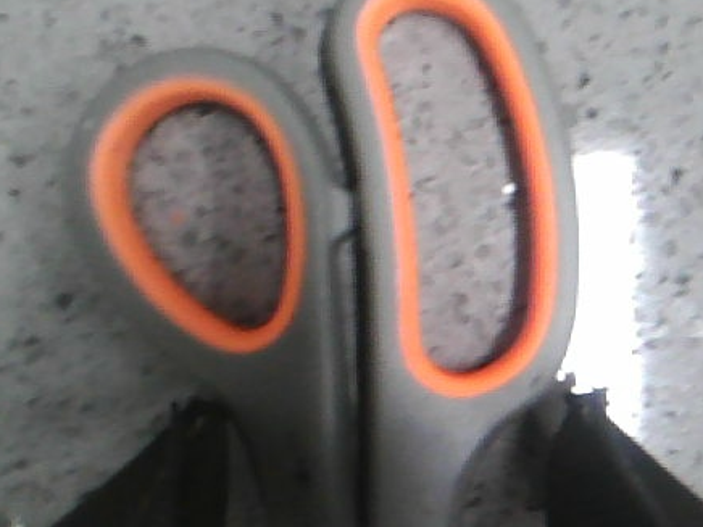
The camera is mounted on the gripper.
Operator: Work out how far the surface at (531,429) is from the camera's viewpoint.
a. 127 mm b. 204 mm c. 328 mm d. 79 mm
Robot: a
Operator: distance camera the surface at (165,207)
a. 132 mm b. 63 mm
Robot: a
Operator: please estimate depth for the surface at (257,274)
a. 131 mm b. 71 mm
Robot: a
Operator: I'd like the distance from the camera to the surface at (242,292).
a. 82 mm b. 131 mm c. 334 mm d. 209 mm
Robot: b
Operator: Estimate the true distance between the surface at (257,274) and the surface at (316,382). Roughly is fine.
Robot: 22 mm.
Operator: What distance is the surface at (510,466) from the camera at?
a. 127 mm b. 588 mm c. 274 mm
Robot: a
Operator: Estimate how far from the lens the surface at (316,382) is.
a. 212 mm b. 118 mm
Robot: b
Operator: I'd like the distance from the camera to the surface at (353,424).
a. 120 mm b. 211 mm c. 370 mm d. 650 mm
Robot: a
